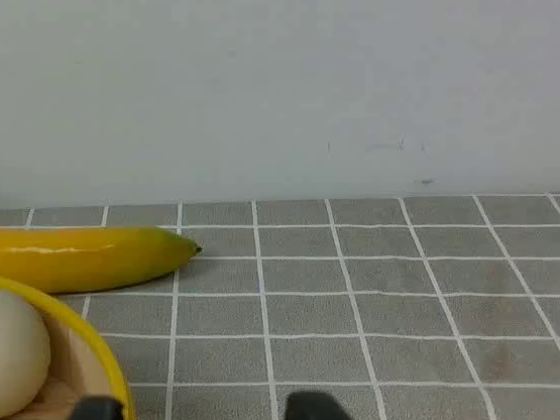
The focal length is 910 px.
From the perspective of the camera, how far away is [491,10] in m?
0.551

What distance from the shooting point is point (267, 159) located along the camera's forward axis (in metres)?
0.584

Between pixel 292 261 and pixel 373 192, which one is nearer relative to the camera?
pixel 292 261

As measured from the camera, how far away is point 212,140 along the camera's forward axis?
57.3 cm

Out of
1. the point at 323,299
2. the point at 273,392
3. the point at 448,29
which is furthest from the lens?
the point at 448,29

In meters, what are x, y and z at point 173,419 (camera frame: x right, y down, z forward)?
(-0.047, 0.093, 0.402)

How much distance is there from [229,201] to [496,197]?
0.169 metres

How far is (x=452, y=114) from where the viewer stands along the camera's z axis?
58.2cm

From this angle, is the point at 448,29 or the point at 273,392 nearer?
the point at 273,392

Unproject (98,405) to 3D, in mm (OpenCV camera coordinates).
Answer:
(-22, 24, 108)

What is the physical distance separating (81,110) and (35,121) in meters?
0.029

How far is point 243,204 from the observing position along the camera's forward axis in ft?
1.929

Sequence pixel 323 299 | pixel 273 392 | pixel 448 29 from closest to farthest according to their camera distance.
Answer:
pixel 273 392 < pixel 323 299 < pixel 448 29

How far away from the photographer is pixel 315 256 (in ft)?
1.743

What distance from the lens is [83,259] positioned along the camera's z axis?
0.477 m

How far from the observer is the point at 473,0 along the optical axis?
0.547 metres

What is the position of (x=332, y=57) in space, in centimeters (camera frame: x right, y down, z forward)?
(3.1, -9.1, 55.4)

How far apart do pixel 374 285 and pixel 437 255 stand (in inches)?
2.02

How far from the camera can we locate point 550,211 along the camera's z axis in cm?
58.6

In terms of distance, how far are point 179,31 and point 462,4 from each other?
0.164 meters

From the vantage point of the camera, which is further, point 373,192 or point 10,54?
point 373,192

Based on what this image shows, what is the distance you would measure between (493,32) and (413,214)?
0.117 metres

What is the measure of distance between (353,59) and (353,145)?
0.058 m
